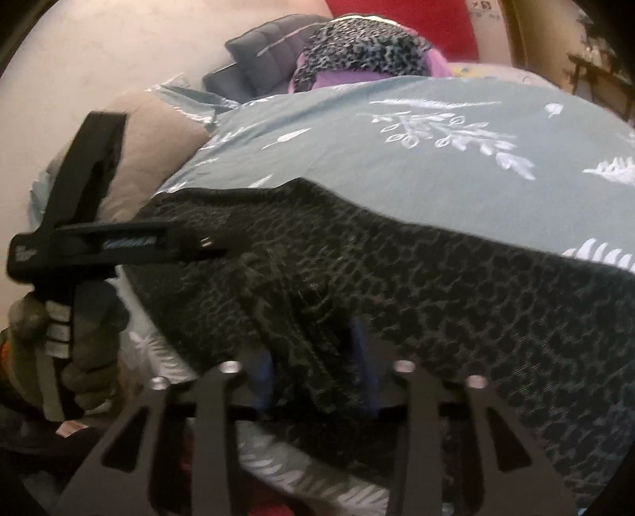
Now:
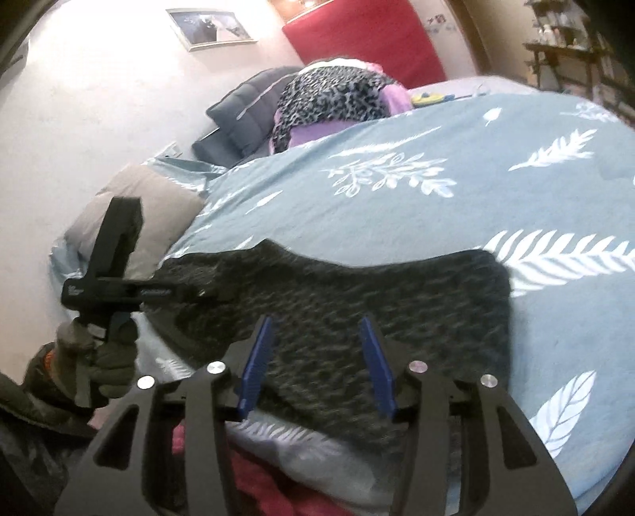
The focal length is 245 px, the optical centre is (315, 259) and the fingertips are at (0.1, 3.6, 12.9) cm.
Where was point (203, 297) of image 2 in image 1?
[207, 249]
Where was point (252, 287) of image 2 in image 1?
[278, 239]
